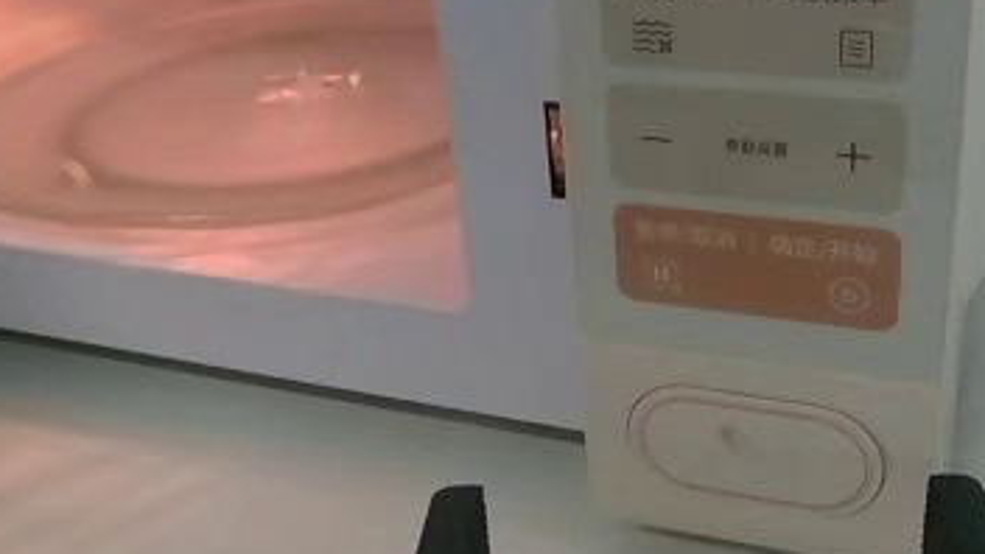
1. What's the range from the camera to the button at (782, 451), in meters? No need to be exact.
0.25 m
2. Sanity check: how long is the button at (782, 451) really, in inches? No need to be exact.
2 in
